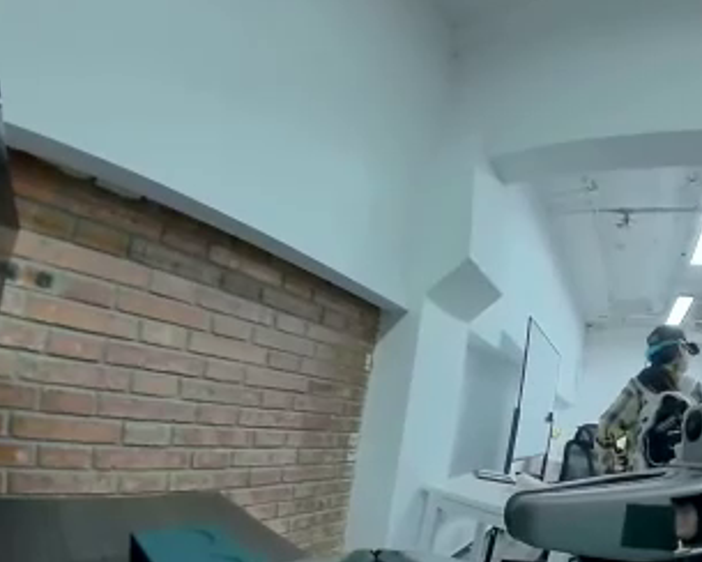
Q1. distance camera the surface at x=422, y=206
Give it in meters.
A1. about 1.420 meters

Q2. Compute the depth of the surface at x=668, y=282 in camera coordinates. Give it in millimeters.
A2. about 3522 millimeters

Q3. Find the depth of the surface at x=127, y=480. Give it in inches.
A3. about 24.7 inches

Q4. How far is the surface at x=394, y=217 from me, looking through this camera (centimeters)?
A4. about 127.6 centimeters

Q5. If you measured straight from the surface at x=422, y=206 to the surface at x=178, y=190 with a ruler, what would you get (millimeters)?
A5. about 962 millimeters

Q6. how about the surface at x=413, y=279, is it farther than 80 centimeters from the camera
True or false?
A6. true

